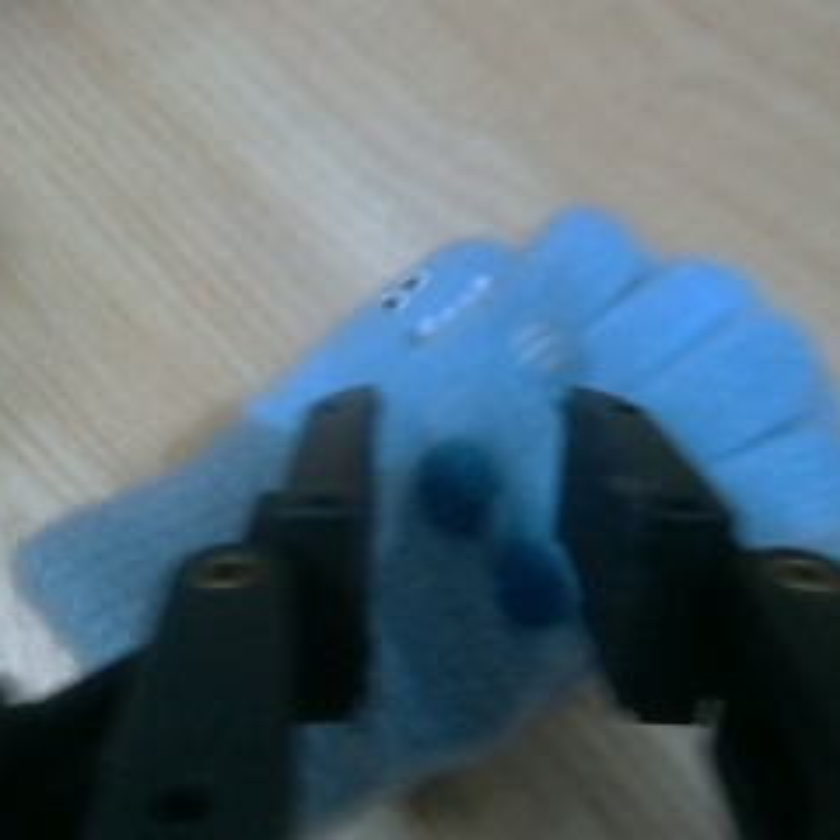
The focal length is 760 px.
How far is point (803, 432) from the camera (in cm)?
12.7
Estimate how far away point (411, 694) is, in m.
0.097
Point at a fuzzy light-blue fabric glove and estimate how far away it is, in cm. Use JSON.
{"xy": [495, 327], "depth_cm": 13.2}
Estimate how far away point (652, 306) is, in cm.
13.9
